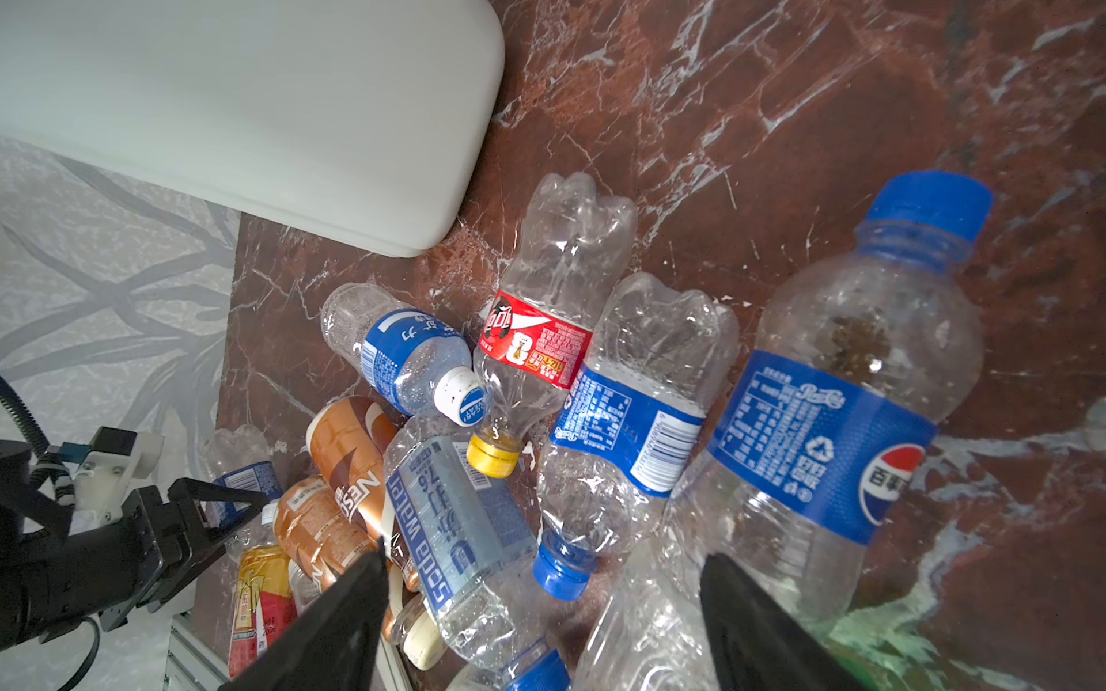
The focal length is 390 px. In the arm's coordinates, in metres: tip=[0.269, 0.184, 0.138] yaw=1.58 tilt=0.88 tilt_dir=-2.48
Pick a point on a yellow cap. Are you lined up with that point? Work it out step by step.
Yellow cap: pixel (497, 462)
Where the gripper would land if it went straight down: (669, 505)
Error right in the image ≈ -0.093 m
Error up in the image ≈ 0.015 m
Image right, in the arm's axes = (cos(yaw), sin(yaw)) = (cos(1.58), sin(1.58)) = (-0.009, 1.000)
Image up, in the arm's axes = (-sin(yaw), cos(yaw)) = (-1.000, -0.009)
Move = error right · image right + error up · image up = -0.093 · (-0.009, 1.000) + 0.015 · (-1.000, -0.009) = (-0.014, -0.093) m
Goal = tip + move = (0.269, 0.184) + (-0.014, -0.093) = (0.255, 0.091) m
Length of the move = √((-0.014)² + (-0.093)²) = 0.094 m
Lined up (within 0.02 m)? 0.094 ≥ 0.02, so no
